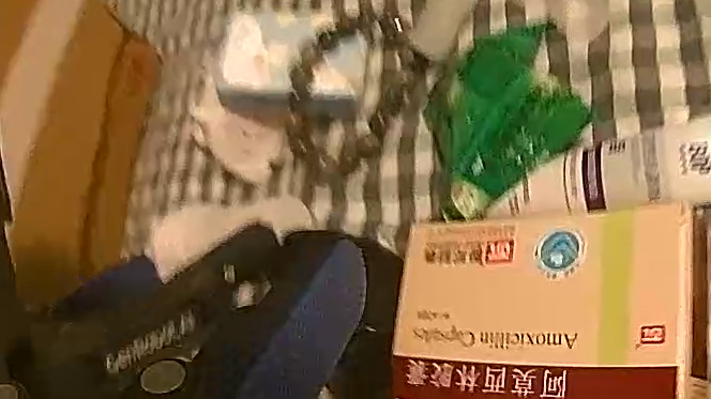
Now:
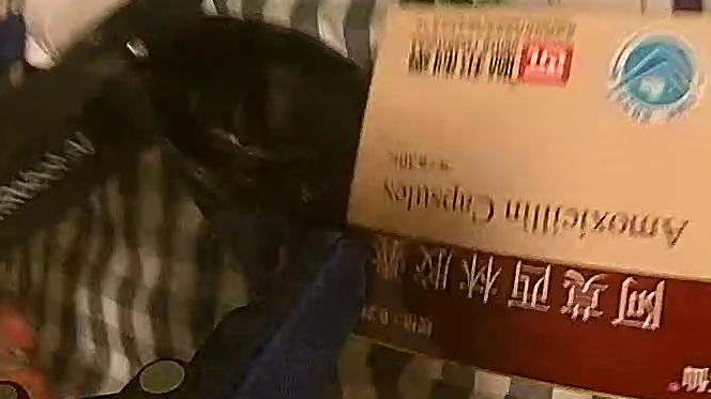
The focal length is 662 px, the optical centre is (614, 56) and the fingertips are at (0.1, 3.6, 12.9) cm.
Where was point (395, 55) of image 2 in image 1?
[416, 253]
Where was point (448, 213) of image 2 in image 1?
[449, 342]
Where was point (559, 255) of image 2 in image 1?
[509, 360]
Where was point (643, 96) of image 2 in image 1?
[551, 264]
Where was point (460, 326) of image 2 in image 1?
out of view
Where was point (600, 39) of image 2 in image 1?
[528, 234]
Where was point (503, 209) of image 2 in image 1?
[479, 337]
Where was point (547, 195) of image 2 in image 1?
[502, 326]
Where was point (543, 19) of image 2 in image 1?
[496, 226]
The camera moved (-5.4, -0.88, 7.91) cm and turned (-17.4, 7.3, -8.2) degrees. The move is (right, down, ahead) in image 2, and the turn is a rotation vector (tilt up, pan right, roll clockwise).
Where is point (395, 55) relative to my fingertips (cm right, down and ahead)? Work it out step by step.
In image 1: (416, 253)
Lens distortion: too large to triangulate
Estimated depth ≈ 13.3 cm
Right of the camera ≈ -4.6 cm
Down from the camera ≈ 0.0 cm
From the fingertips = (right, down, depth) - fingertips = (-4.6, 0.0, 13.3) - (0.1, 3.6, 12.9) = (-4.7, -3.6, 0.4) cm
Between the fingers? no
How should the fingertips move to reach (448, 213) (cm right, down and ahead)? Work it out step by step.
In image 1: (449, 342)
Lens distortion: too large to triangulate
Estimated depth ≈ 12.2 cm
Right of the camera ≈ -3.2 cm
Down from the camera ≈ 3.0 cm
From the fingertips = (right, down, depth) - fingertips = (-3.2, 3.0, 12.2) - (0.1, 3.6, 12.9) = (-3.3, -0.6, -0.7) cm
Between the fingers? maybe
